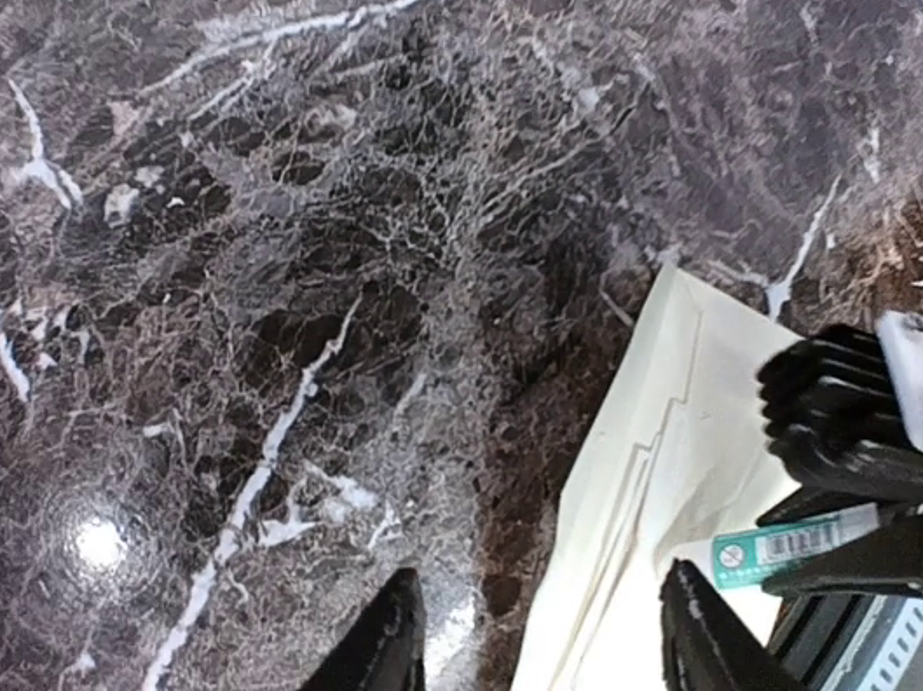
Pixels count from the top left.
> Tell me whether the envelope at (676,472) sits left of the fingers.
no
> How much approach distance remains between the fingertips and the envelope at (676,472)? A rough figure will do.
Still 0.12 m.
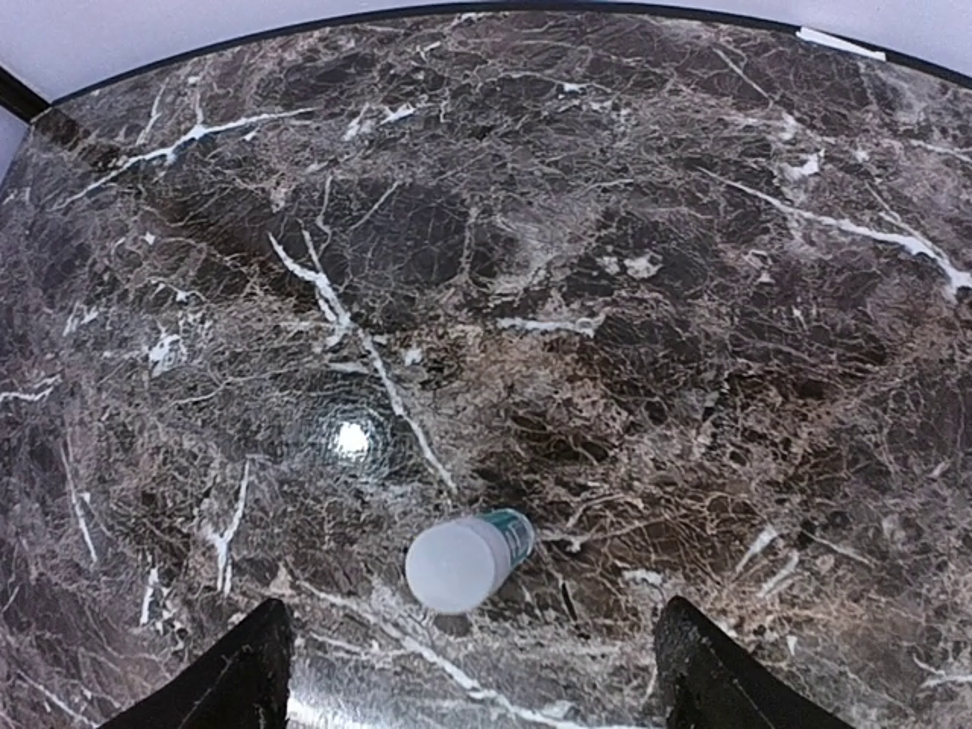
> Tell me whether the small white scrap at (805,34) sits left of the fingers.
no
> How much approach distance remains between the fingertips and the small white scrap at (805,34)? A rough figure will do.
Still 0.23 m.
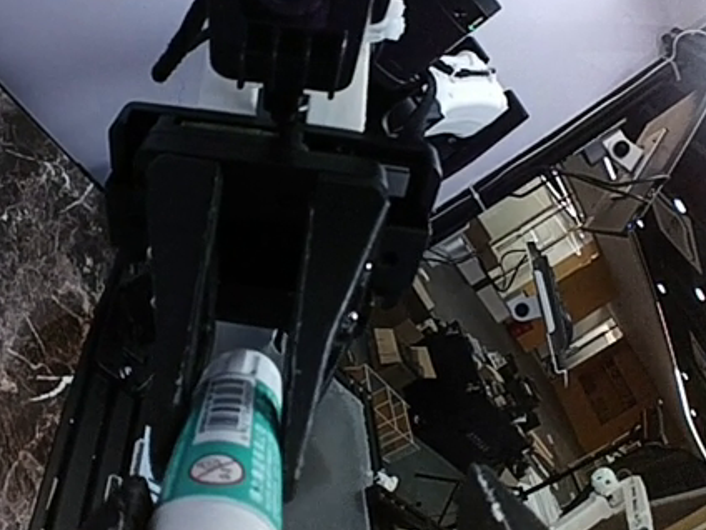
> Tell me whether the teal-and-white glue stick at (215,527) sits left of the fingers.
yes
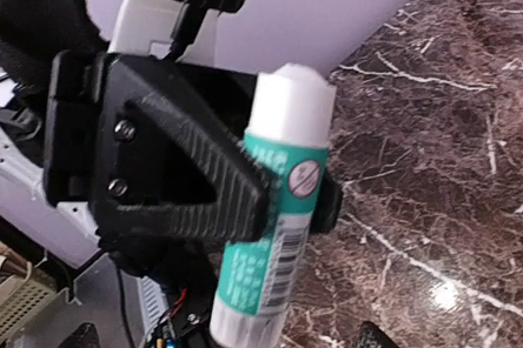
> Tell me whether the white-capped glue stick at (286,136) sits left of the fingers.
no
